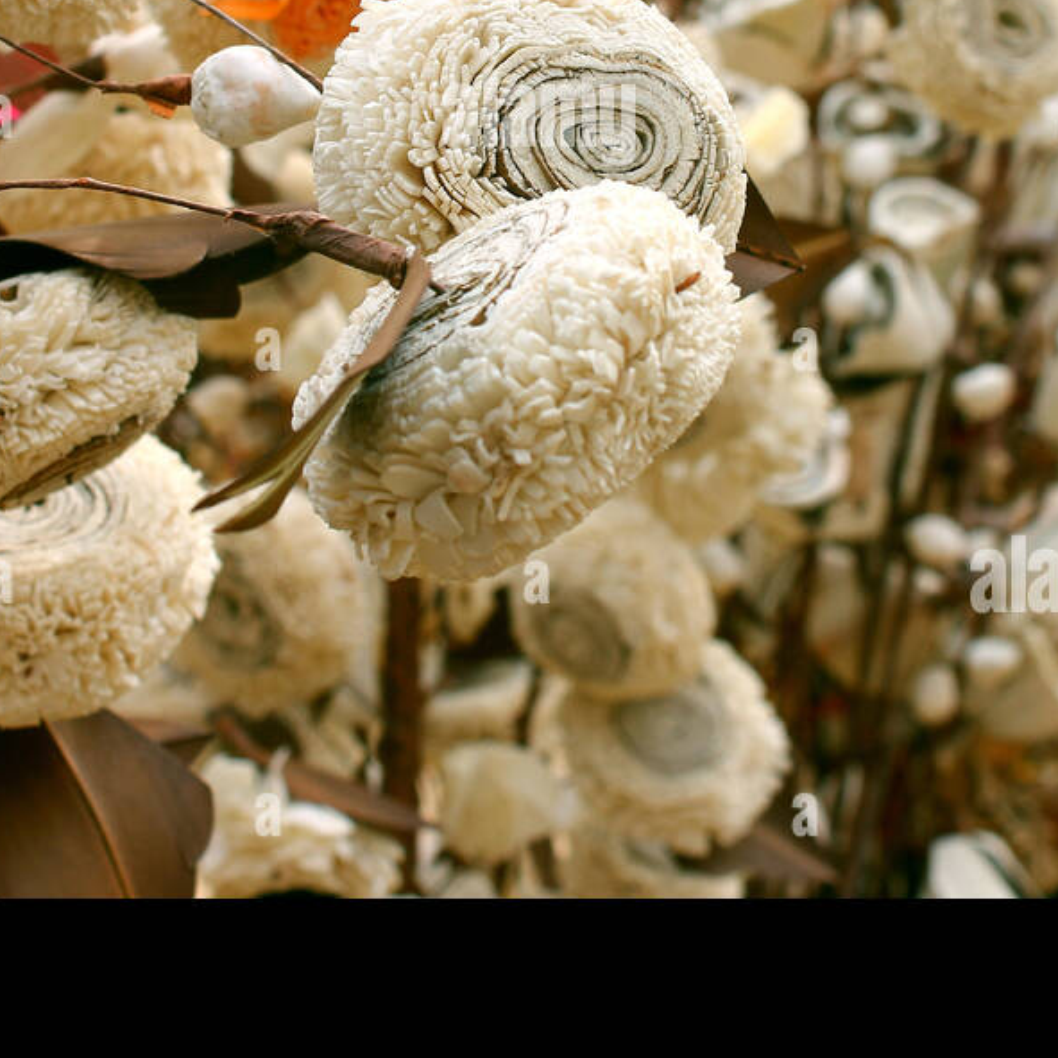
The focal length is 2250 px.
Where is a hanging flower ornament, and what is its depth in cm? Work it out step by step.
Position in the image: (521, 383)
Edges: (335, 529), (702, 235)
Size in pixels = sqrt((702 - 335)^2 + (529 - 235)^2) = 470 px
Actual size ≈ 6.4 cm
Distance = focal length * actual size / size in pixels = 2250 * 6.4 / 470 = 30.6 cm
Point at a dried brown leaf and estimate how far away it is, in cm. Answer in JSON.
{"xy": [88, 811], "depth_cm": 43.0}
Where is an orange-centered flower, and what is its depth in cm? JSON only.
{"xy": [319, 2], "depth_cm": 43.6}
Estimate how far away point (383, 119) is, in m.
0.335
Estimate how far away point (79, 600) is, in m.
0.407
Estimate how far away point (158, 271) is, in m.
0.349
